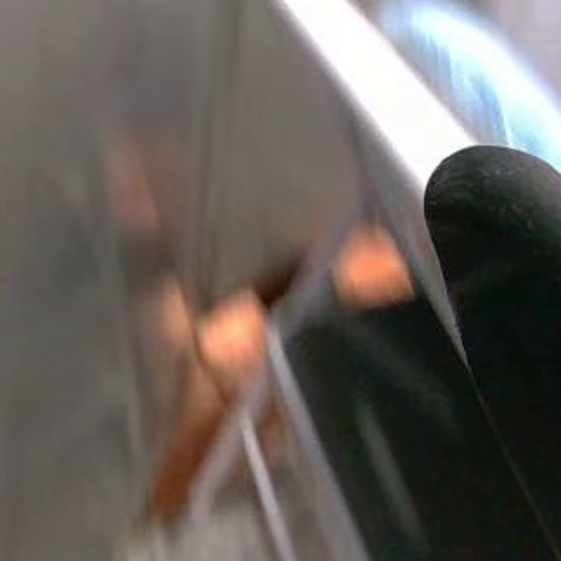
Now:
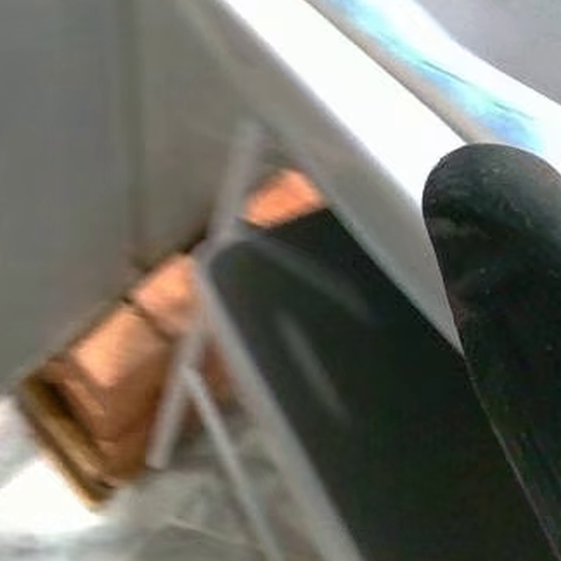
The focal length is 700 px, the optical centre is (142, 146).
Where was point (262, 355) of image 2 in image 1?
[337, 454]
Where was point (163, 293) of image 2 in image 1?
[227, 339]
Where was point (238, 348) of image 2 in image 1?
[311, 440]
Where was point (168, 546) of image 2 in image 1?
out of view
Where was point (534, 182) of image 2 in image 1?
on the gripper
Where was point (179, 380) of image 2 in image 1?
[233, 435]
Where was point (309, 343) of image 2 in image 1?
[389, 449]
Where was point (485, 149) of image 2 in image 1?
on the gripper
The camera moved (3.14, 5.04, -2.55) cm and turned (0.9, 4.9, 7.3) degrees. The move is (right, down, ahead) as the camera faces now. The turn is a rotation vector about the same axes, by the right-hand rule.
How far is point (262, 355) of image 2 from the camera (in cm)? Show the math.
Match in image 1: (337, 454)
Lens distortion: small
With the camera's turn undone = (337, 454) rotated by (-0.9, -4.9, -7.3) degrees = (312, 437)
Parallax in y = 437 - 355 = 82 px
Pixels from centre = 437 - 146 = 291 px
Depth = (focal length * move down - pixels from centre * move ahead) / parallax = (700 * 5.04 - 291 * (-2.55)) / 82 = (3528 - (-742.05)) / 82 = 4270.05 / 82 = 52.1 cm
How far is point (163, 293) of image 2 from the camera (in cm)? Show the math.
Match in image 1: (227, 339)
Lens distortion: small
With the camera's turn undone = (227, 339) rotated by (-0.9, -4.9, -7.3) degrees = (192, 341)
Parallax in y = 341 - 293 = 48 px
Pixels from centre = 341 - 146 = 195 px
Depth = (focal length * move down - pixels from centre * move ahead) / parallax = (700 * 5.04 - 195 * (-2.55)) / 48 = (3528 - (-497.25)) / 48 = 4025.25 / 48 = 83.9 cm
